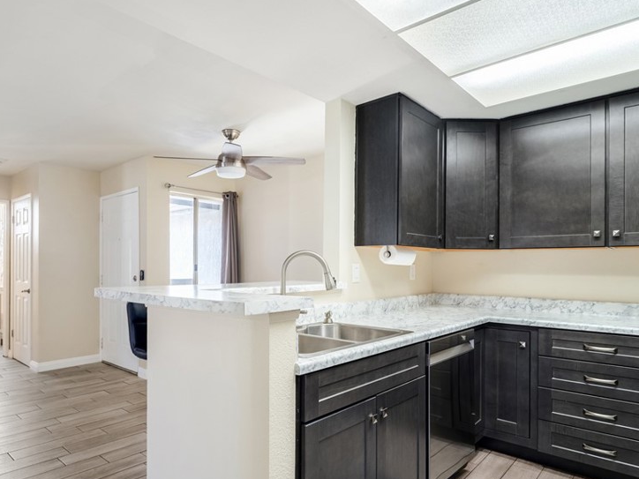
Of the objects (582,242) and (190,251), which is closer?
(582,242)

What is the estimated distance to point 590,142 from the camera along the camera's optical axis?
2.96 meters

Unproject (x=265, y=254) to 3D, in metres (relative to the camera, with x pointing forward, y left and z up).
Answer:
(5.40, 0.75, -0.21)

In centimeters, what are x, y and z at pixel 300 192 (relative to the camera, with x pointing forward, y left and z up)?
(507, 26, 57)

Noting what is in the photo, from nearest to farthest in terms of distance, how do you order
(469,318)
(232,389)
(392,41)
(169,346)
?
(232,389) → (169,346) → (392,41) → (469,318)

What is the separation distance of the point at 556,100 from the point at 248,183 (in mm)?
3678

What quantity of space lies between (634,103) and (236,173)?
9.24 feet

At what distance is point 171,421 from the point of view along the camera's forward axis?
1.62m

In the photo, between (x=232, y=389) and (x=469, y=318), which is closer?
(x=232, y=389)

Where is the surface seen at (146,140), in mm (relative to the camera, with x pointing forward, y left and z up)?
(4031, 1762, 998)

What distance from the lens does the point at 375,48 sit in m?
2.16

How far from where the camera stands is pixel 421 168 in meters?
2.96

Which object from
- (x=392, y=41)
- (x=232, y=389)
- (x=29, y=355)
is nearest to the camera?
(x=232, y=389)

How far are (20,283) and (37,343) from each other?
1.05 m

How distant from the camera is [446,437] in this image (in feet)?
7.46

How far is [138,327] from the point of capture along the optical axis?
2.95m

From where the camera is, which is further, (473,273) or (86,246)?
(86,246)

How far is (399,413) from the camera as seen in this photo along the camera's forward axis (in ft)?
6.20

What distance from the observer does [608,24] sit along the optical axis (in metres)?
2.07

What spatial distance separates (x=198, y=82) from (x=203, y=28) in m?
0.92

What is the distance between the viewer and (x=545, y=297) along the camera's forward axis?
3.31 m

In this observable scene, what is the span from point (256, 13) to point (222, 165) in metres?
1.72

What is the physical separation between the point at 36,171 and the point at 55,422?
10.4 ft
